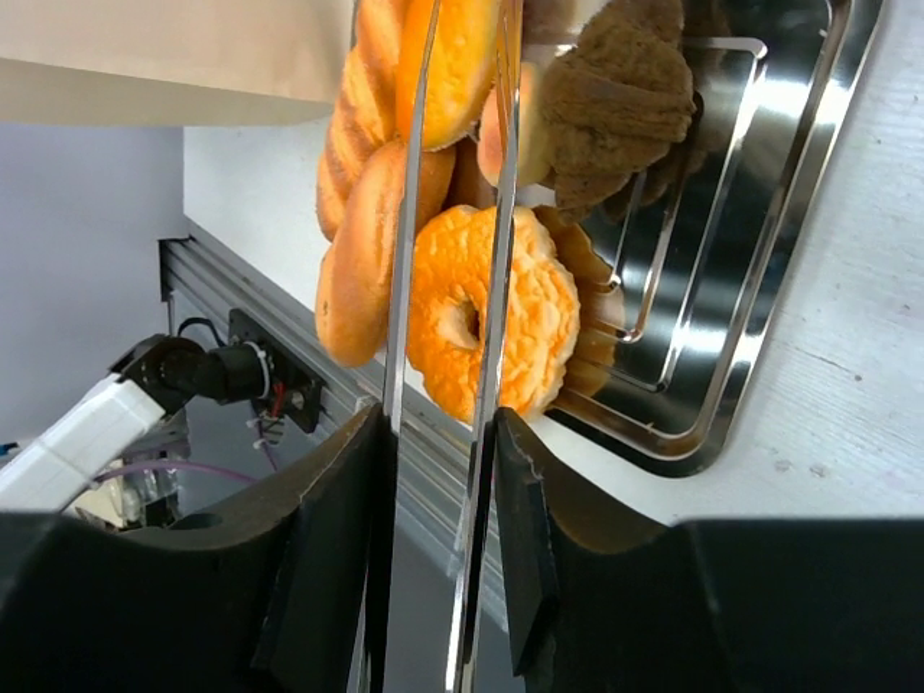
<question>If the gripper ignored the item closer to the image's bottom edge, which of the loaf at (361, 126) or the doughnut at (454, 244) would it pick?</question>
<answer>the loaf</answer>
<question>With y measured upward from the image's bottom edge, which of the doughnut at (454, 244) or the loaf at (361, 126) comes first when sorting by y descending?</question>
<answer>the loaf</answer>
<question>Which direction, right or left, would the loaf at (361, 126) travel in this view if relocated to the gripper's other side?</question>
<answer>right</answer>
